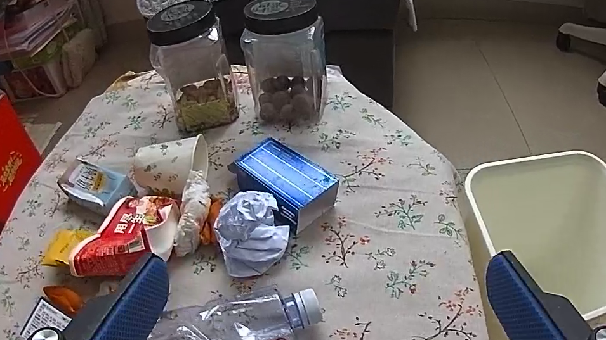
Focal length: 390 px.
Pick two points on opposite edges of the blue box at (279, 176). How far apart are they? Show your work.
Real size ≈ 11.0 cm
Edges: (247, 152), (325, 211)
Apparent size = √((325 − 247)² + (211 − 152)²) = 98 px
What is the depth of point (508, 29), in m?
1.261
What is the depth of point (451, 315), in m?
0.320
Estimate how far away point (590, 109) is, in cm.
92.2
